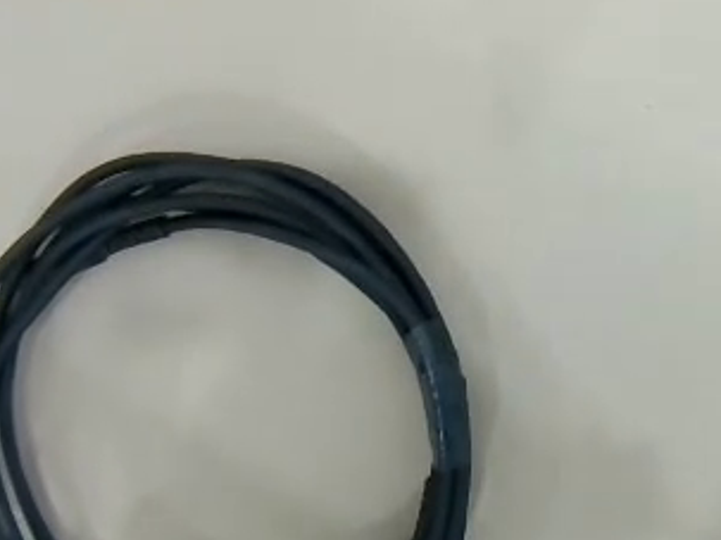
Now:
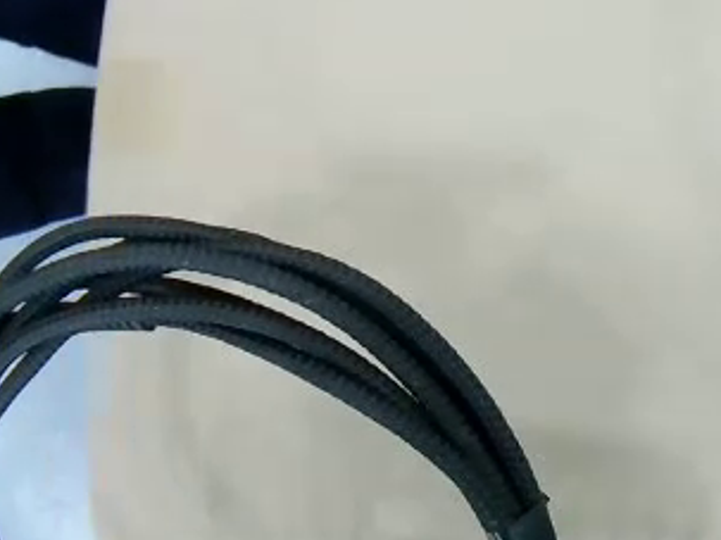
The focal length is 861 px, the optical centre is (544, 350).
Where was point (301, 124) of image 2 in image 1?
[253, 29]
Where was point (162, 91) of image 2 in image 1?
out of view
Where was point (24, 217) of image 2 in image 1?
out of view
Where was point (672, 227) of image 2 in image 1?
[692, 361]
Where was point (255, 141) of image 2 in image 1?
[182, 28]
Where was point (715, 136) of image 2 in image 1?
out of view
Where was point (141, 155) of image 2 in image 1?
out of view
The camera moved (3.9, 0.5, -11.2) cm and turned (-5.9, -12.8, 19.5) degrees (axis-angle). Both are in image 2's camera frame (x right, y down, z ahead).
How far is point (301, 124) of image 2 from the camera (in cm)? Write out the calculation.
In image 1: (253, 29)
Lens distortion: too large to triangulate
Estimated depth ~ 34.1 cm
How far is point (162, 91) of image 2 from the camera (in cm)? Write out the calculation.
In image 1: out of view, so can't triangulate
Estimated depth ~ 33.8 cm
